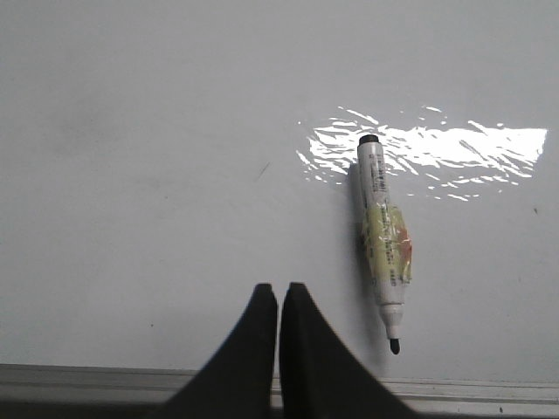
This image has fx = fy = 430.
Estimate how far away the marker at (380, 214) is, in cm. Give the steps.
Real span ≈ 10.6 cm
Edge pixels: (364, 136), (401, 308)
Apparent span = √((401 − 364)² + (308 − 136)²) = 176 px
Distance = focal length × real span / apparent span = 430 × 10.6 / 176 = 25.9 cm
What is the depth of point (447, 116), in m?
0.308
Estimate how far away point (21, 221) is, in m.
0.274
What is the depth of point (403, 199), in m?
0.283
